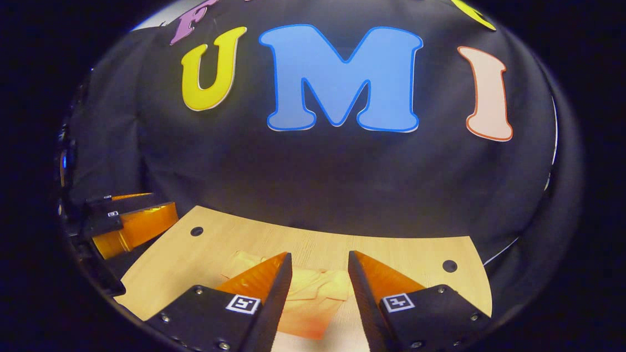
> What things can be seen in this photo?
Colourful letters on a black backdrop, a light wooden surface, orange and black gripper jaws, and another orange and black gripper at the left.
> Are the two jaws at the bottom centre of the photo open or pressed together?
open
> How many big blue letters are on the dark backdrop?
one
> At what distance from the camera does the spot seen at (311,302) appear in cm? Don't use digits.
Thirty-three centimetres
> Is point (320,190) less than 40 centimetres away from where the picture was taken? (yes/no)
No
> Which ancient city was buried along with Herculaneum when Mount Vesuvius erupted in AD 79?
The Roman city of Pompeii was buried by the eruption.
